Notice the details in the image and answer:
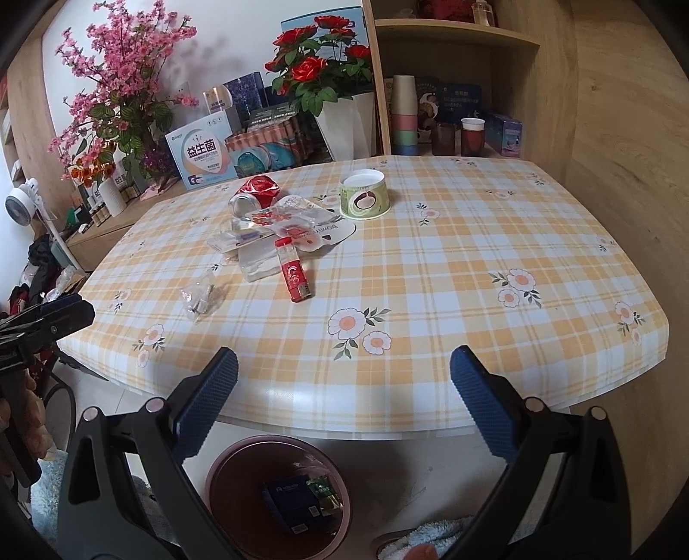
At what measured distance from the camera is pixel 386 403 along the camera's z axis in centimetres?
20.3

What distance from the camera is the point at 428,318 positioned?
0.255 m

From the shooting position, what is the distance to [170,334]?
11.27 inches

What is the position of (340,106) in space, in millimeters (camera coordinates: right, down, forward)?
(-12, -400, 536)

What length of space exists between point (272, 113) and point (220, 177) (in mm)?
273

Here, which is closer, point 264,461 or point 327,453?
point 264,461

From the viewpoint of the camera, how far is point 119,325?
0.312 meters

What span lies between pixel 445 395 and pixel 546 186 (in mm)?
519

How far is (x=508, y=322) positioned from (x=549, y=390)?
8.5cm

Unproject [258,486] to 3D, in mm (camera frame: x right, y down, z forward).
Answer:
(-192, 466, 427)

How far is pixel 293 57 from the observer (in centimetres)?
42.8

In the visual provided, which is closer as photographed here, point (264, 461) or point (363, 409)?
point (363, 409)

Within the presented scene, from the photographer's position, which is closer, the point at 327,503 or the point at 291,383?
the point at 291,383

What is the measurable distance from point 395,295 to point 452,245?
0.116 metres

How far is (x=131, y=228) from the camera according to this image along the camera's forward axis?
61.3 centimetres

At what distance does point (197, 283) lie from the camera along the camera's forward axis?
0.346 meters

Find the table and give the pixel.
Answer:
(473,344)

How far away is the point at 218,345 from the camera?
0.266 metres
